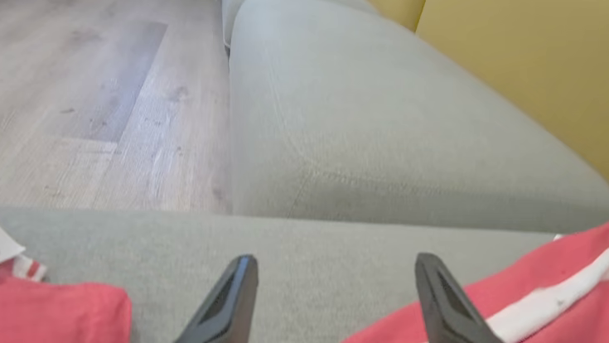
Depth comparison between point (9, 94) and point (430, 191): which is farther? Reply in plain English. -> Point (9, 94) is more distant.
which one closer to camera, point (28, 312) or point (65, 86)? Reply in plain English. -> Point (28, 312).
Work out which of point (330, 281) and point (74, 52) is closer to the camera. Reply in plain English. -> Point (330, 281), I think.
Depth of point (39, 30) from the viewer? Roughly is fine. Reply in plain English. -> Estimated at 1.61 metres.
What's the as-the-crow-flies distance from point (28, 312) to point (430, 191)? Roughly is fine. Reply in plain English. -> Somewhere around 0.41 metres.
